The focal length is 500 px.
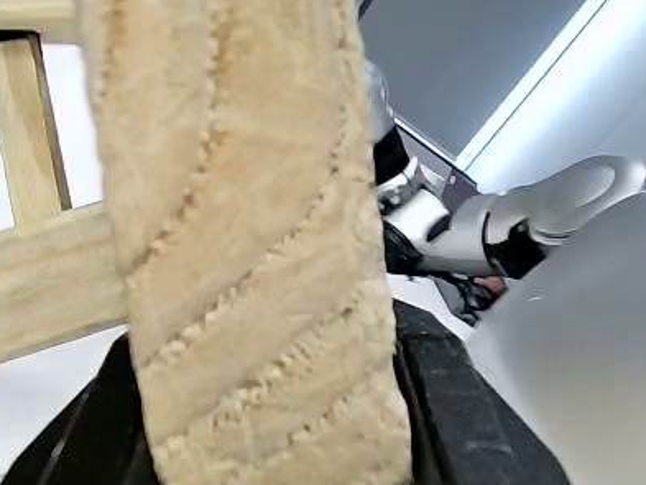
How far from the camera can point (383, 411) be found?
0.201 ft

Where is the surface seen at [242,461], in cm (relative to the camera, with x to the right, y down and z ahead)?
(-1.0, 2.7, 6.1)

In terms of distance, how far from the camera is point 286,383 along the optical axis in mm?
60

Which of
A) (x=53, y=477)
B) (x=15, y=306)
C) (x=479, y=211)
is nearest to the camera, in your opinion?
(x=53, y=477)

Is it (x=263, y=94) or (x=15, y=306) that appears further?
(x=15, y=306)

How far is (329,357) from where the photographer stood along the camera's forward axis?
0.060 meters

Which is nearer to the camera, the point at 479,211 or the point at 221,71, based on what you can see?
the point at 221,71

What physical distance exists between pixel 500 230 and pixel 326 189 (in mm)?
321

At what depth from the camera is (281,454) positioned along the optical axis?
61 millimetres

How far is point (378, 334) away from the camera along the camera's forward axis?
61mm

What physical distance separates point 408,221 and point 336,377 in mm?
355

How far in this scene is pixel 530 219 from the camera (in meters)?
0.335

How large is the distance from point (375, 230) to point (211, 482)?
0.038 m

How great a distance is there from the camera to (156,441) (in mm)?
59

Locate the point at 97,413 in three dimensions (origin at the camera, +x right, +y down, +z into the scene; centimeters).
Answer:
(-2.8, 2.2, 6.1)

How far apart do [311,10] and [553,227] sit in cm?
29.4

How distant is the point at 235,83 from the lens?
57 mm

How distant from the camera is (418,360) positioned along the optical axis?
69 mm

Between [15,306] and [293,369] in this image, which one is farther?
[15,306]

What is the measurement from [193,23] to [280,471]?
0.177ft

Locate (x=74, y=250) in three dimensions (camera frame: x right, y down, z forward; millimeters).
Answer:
(-46, 2, 90)

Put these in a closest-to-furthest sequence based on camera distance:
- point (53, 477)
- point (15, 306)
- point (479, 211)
point (53, 477), point (15, 306), point (479, 211)
